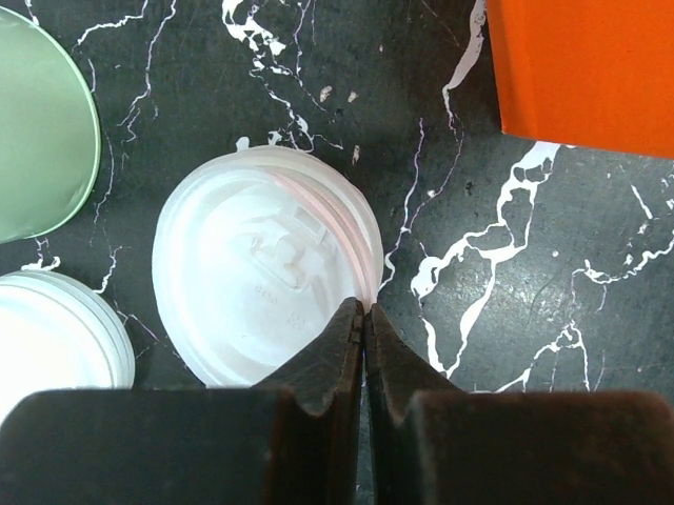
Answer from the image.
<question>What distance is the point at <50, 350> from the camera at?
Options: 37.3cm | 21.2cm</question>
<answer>21.2cm</answer>
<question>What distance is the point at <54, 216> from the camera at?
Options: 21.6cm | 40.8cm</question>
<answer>21.6cm</answer>
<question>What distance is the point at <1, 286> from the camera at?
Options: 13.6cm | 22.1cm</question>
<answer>22.1cm</answer>
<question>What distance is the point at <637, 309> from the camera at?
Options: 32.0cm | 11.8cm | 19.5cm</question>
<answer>19.5cm</answer>
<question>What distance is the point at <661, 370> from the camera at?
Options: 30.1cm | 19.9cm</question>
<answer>19.9cm</answer>
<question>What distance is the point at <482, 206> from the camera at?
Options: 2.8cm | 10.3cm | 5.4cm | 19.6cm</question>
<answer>19.6cm</answer>
